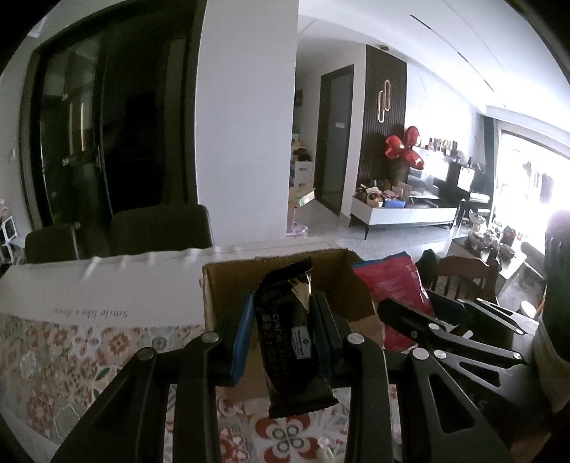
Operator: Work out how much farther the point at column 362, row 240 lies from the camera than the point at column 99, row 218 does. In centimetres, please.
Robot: I'd say 113.1 cm.
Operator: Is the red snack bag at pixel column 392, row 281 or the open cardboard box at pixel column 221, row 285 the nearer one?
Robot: It's the red snack bag.
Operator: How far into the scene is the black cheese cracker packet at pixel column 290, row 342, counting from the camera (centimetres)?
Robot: About 9.7 cm from the camera.
